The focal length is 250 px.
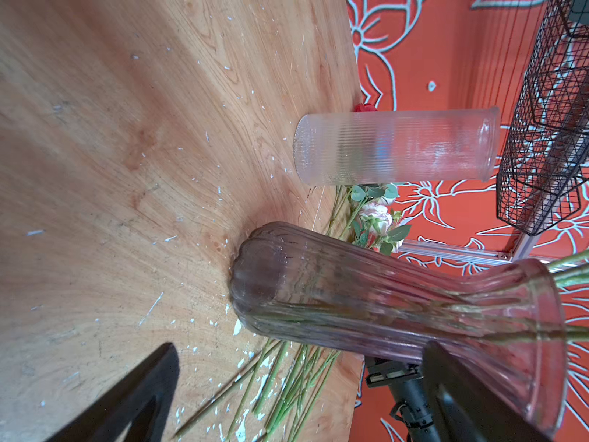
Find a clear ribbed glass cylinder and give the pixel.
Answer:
[394, 148]

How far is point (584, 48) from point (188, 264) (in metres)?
0.612

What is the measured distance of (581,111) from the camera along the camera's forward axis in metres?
0.411

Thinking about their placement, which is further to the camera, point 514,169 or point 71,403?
point 514,169

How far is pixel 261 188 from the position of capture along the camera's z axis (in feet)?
0.833

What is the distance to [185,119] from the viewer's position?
0.566ft

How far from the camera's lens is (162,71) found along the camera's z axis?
0.155 m

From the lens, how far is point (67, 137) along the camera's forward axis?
0.120 meters

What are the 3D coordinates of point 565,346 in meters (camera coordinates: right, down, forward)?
(0.131, 0.056, 0.119)

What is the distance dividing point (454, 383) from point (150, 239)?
0.548 feet

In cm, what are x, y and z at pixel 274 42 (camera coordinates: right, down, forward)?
(-2.1, -17.1, 24.8)

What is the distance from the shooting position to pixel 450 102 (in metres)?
0.497

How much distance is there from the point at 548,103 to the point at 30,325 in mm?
704

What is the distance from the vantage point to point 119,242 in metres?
0.145

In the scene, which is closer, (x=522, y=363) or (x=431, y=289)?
(x=522, y=363)

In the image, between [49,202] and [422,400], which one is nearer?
[49,202]

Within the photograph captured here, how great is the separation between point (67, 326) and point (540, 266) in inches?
10.20

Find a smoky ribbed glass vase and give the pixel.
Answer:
[380, 306]

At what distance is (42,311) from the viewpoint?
12.0 cm
